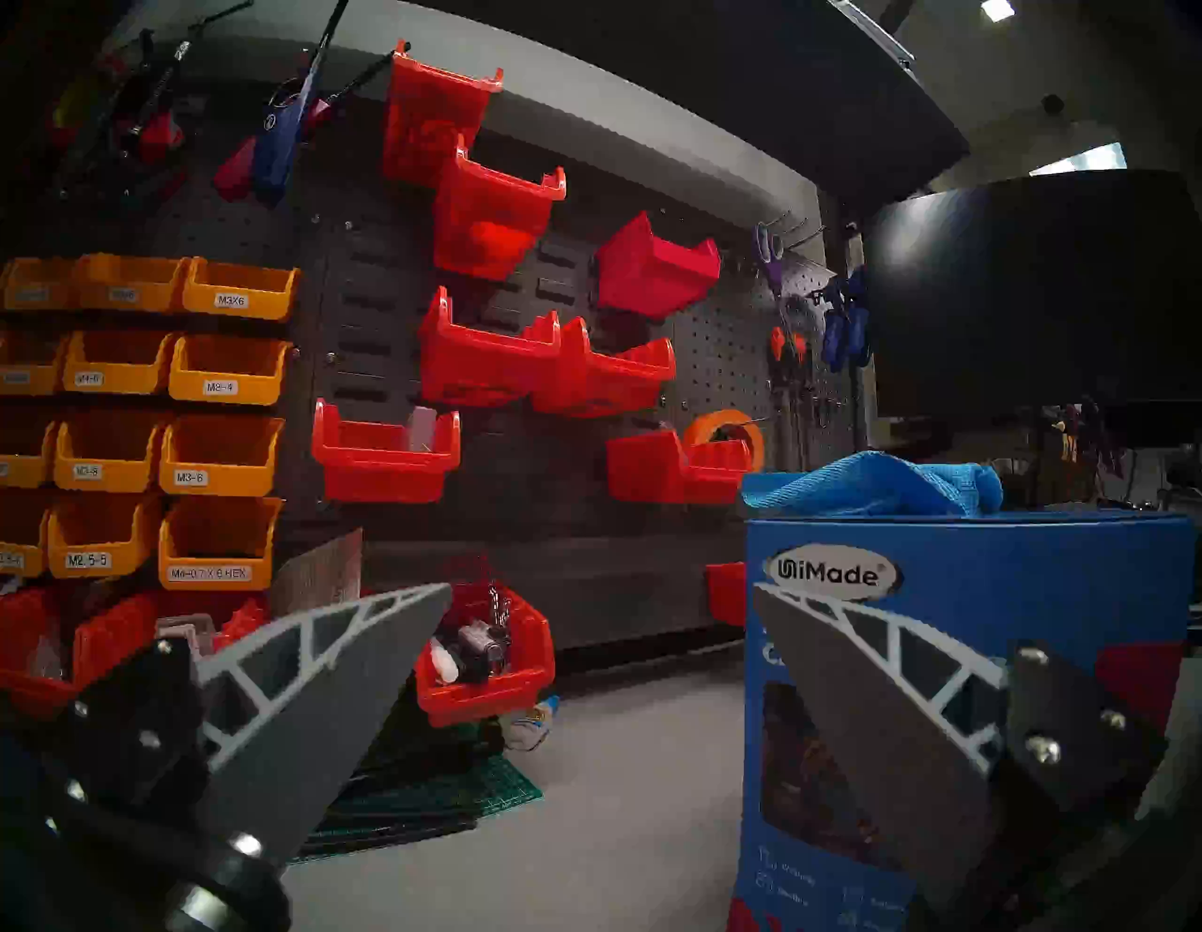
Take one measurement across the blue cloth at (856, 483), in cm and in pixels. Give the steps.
True size ≈ 15.1 cm
Opposite edges: (743, 483), (1000, 484)
Size in the image = √((1000 − 743)² + (484 − 483)²) = 257 px
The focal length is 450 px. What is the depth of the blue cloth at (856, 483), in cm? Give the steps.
Depth = focal length × true size ÷ size in the image = 450 × 15.1 ÷ 257 = 26.4 cm
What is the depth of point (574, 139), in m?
0.733
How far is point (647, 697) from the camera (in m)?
0.560
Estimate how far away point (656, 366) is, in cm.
44.6
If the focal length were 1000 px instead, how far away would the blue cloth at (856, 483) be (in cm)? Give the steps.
Depth = focal length × true size ÷ size in the image = 1000 × 15.1 ÷ 257 = 58.8 cm
